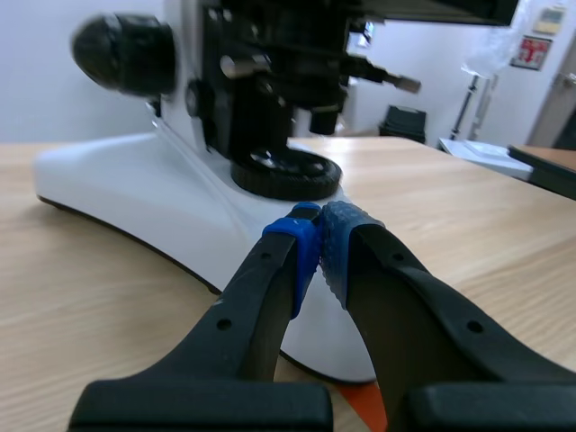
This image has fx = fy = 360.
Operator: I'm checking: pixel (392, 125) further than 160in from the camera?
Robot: No
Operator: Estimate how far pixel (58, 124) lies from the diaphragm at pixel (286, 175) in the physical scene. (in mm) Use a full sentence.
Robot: The direct distance between the diaphragm at pixel (286, 175) and pixel (58, 124) works out to 1291mm.
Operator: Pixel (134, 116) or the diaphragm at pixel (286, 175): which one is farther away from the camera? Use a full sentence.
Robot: Of the two, pixel (134, 116) and the diaphragm at pixel (286, 175), the farther is pixel (134, 116).
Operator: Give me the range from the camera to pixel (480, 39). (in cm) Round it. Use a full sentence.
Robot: From the lens, pixel (480, 39) is about 203cm away.
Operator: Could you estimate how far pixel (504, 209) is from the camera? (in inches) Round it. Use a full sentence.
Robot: The distance from the camera to pixel (504, 209) is 18in.
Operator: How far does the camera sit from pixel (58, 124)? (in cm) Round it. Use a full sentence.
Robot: The z-distance from the camera to pixel (58, 124) is 117cm.
